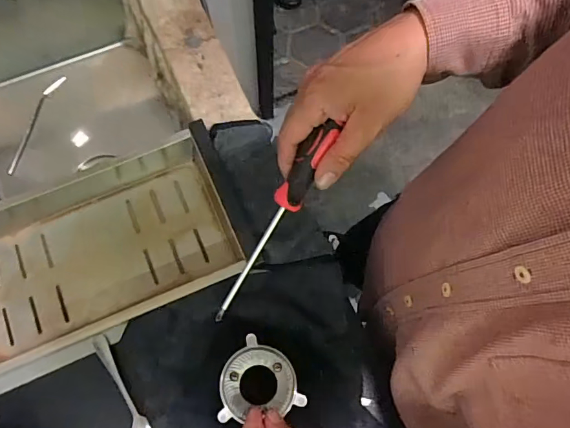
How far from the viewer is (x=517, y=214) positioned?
0.27 meters

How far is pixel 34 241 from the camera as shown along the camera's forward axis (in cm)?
56.5

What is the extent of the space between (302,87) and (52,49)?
629mm

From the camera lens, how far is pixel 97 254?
1.852 ft

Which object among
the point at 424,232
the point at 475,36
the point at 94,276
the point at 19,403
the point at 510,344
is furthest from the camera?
the point at 94,276

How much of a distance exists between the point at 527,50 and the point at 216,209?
1.218ft

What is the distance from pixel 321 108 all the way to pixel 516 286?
182mm

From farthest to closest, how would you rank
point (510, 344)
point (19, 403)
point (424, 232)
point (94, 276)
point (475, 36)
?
point (94, 276)
point (19, 403)
point (424, 232)
point (475, 36)
point (510, 344)

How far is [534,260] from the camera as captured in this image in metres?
0.26

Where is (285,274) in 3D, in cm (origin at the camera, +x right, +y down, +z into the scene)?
(0.1, 7.0, 51.7)

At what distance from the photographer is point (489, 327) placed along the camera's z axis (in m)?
0.30

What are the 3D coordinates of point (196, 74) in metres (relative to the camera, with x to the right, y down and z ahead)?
(-0.119, -0.187, 0.595)

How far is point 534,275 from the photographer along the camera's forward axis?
0.26m

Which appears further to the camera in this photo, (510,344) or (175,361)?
(175,361)

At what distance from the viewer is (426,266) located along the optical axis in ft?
1.28

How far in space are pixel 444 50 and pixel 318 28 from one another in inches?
65.72

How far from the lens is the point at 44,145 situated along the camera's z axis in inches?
33.95

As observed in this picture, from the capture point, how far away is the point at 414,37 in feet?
1.05

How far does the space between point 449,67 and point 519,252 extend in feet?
0.52

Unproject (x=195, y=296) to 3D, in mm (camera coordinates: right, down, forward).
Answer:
(-102, 93, 500)

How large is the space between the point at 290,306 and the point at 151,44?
1.402ft

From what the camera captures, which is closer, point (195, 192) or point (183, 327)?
point (183, 327)

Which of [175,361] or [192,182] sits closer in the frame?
[175,361]
